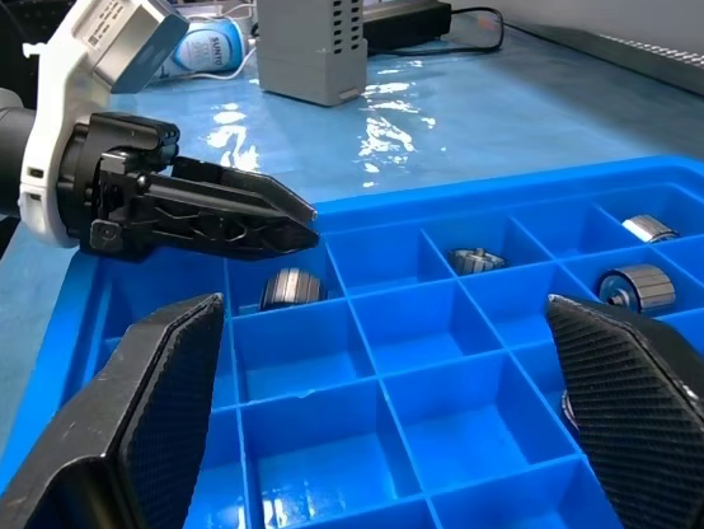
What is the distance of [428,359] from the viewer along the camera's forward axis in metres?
0.225

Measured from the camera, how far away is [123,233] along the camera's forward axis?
19.3 centimetres

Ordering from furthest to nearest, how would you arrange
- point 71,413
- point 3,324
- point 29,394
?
1. point 3,324
2. point 29,394
3. point 71,413

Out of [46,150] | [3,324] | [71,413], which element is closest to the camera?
[71,413]

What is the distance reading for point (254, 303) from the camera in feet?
0.821

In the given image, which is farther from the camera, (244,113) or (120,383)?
(244,113)

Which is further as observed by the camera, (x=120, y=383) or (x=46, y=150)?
(x=46, y=150)

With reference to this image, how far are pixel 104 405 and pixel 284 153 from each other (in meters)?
0.394

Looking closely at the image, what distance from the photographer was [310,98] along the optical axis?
0.559 metres

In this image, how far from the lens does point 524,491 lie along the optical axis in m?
0.155

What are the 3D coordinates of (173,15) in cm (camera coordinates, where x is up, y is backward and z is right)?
(10.2, -20.0, -7.3)

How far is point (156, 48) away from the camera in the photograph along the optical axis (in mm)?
208

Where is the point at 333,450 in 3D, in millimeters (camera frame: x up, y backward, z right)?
(-70, -189, -7)

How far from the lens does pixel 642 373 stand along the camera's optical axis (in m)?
0.075

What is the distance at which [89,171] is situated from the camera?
0.625 ft

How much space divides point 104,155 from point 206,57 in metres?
0.548

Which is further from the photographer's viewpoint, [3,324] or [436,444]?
[3,324]

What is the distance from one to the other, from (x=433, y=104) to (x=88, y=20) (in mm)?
399

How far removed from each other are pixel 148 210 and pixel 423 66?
0.561 m

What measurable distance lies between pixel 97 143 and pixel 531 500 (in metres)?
0.203

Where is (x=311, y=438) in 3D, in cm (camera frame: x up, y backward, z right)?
(-6.5, -18.7, -1.5)

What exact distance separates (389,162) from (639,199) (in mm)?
195

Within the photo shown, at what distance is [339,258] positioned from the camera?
0.818ft
